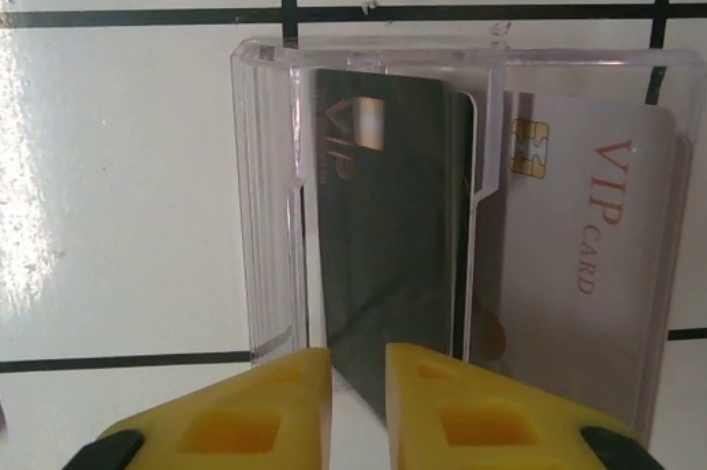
After a horizontal mirror of the image, is the dark card located at (389, 224) found to the left or right of the pale card located at (580, 252)?
right
Turning the picture a quarter turn counterclockwise, is the dark card located at (389, 224) then below or above the pale card located at (580, 252)?
below
